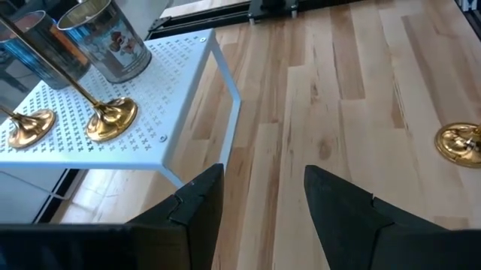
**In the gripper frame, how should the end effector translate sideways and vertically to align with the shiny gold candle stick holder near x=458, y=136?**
Right 0.270 metres, down 0.050 metres

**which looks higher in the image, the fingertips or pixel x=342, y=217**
The fingertips

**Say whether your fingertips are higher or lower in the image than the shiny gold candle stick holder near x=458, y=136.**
Lower

